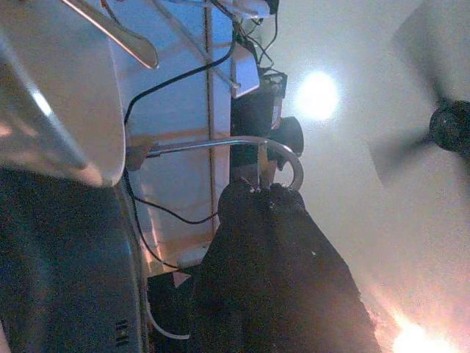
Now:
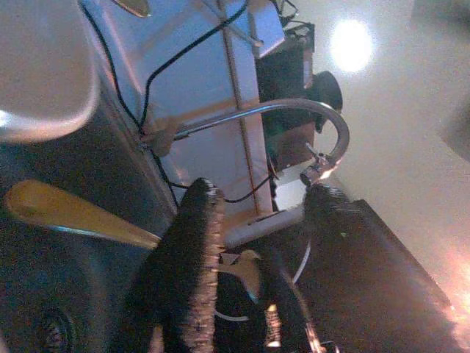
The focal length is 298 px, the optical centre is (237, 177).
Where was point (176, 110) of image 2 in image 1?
[152, 130]
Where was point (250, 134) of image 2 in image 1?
[217, 163]
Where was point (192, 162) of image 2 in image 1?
[158, 180]
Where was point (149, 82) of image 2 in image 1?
[133, 103]
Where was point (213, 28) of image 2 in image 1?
[199, 66]
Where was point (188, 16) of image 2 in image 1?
[178, 52]
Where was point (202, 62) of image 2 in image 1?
[184, 92]
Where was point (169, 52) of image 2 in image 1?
[156, 79]
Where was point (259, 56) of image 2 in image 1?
[235, 96]
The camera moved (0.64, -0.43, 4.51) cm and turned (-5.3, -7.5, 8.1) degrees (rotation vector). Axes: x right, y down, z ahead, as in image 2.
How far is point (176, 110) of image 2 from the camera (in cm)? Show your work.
Same point in image 1: (152, 130)
Lens distortion: small
With the camera's turn undone = (152, 130) rotated by (5.3, 7.5, -8.1) degrees = (184, 113)
Disparity in x = 184 - 176 = 8 px, too small to triangulate
Estimated depth ≈ 50.5 cm
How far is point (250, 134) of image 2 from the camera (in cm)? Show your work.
Same point in image 1: (217, 163)
Lens distortion: small
With the camera's turn undone = (217, 163) rotated by (5.3, 7.5, -8.1) degrees = (252, 135)
Disparity in x = 252 - 250 = 2 px, too small to triangulate
Estimated depth ≈ 59.5 cm
